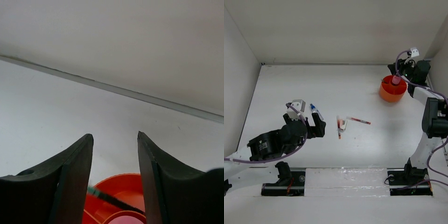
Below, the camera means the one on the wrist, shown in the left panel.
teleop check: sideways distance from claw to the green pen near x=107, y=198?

Left 1.2 centimetres.

